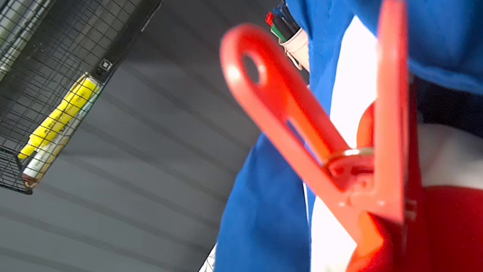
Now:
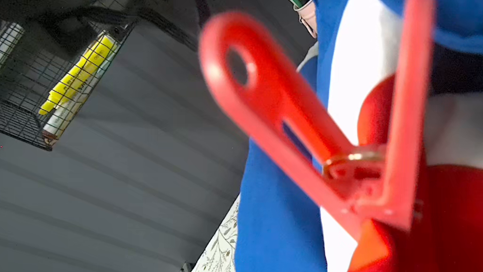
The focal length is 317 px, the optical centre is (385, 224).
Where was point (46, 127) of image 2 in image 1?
[26, 171]
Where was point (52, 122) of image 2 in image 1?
[32, 166]
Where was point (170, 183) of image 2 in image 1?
[157, 216]
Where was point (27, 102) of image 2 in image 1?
[8, 142]
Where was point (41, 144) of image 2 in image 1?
[21, 188]
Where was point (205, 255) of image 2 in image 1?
out of view
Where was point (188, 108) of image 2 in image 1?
[174, 140]
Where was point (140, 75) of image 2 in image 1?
[126, 110]
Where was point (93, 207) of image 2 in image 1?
[78, 244]
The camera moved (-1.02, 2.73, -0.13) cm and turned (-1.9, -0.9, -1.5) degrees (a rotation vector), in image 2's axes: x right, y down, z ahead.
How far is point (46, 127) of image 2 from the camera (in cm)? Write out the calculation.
Match in image 1: (26, 171)
Lens distortion: small, but non-square pixels can throw off triangulation
Depth ≈ 39.4 cm
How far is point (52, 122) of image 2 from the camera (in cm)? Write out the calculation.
Match in image 1: (32, 166)
Lens distortion: small, but non-square pixels can throw off triangulation
Depth ≈ 39.5 cm
